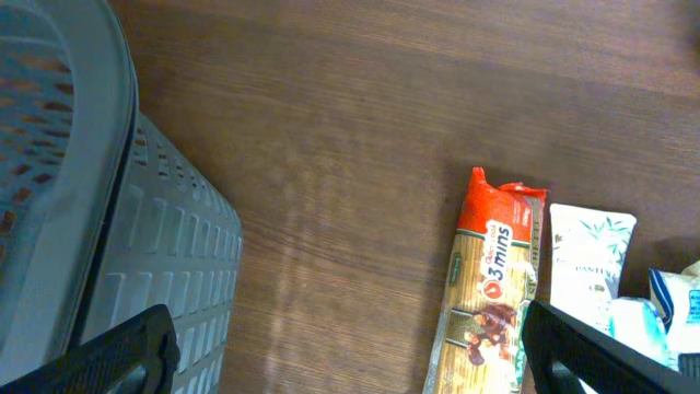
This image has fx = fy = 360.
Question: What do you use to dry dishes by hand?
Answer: A dish towel.

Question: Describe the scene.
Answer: A grey plastic basket with holes in its sides stands on the left of a dark brown wooden surface. On the right lie a long pack with a red top and several smaller white and pale blue packets. Two black gripper fingers show at the lower edges.

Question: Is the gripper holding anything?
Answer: No, the gripper's fingers are apart with nothing held between them.

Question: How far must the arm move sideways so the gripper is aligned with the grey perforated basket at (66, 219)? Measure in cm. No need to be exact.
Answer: 7 to the left

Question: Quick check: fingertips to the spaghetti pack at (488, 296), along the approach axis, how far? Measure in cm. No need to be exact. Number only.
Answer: 18

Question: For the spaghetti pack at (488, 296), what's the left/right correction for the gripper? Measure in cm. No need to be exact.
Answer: 13 to the right

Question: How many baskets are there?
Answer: One basket.

